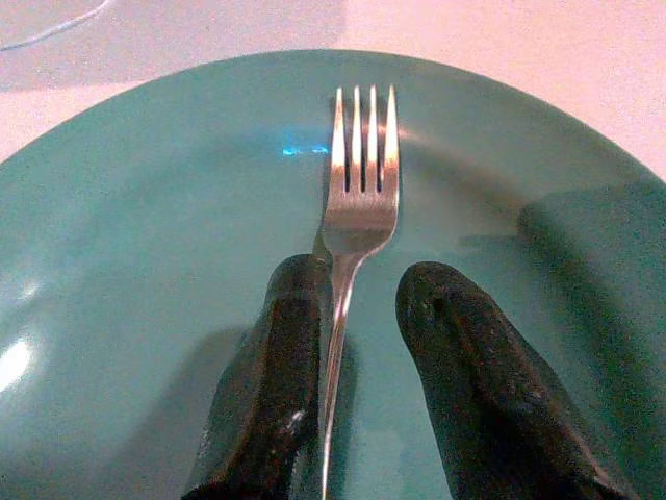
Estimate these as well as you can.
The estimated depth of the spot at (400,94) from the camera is 13.2 cm.
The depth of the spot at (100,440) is 10.6 cm.
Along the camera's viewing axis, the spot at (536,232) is 11.7 cm out.
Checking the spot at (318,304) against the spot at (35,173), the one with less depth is the spot at (318,304).
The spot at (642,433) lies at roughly 9.2 cm from the camera.
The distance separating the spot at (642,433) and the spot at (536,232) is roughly 5.3 cm.
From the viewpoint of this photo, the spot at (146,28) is 20.5 cm away.
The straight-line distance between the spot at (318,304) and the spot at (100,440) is 7.4 cm.
